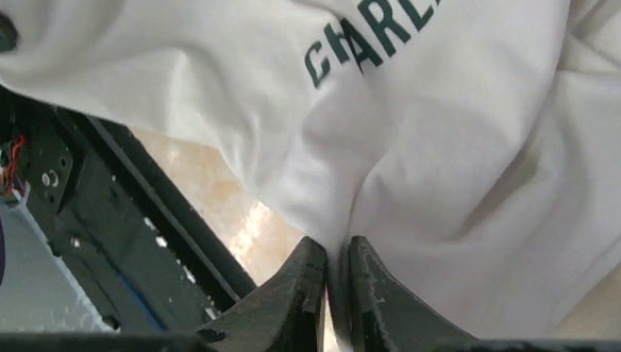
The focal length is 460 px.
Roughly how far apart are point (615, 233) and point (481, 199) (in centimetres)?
5.1

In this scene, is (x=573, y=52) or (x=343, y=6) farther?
(x=343, y=6)

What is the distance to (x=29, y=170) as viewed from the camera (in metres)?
0.404

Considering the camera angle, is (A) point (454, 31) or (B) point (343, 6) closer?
(A) point (454, 31)

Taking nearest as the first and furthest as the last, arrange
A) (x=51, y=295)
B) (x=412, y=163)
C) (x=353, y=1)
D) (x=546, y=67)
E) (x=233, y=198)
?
(x=546, y=67), (x=412, y=163), (x=353, y=1), (x=233, y=198), (x=51, y=295)

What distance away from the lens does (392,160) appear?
0.174 meters

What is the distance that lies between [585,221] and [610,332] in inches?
1.85

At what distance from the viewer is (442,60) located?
0.592ft

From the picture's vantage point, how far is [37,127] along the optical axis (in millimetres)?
384

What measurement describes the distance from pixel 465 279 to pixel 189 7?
19.4cm

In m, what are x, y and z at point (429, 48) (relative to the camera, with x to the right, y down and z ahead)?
(0.049, -0.052, 0.185)

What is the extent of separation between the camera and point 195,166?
0.972 feet

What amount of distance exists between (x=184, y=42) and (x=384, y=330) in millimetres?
219

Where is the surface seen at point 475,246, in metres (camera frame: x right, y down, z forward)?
(0.063, 0.027, 0.169)

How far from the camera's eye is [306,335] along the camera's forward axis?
0.092m

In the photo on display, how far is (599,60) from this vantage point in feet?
0.499

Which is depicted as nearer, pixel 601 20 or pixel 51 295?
pixel 601 20

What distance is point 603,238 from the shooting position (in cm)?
16.1

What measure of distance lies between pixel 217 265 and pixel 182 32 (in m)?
0.145

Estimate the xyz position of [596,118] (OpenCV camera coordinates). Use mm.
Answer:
(101, -20, 154)

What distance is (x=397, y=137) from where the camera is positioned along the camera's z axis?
183 mm

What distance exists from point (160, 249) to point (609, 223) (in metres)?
0.276

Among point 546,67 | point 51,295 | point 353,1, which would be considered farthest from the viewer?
point 51,295
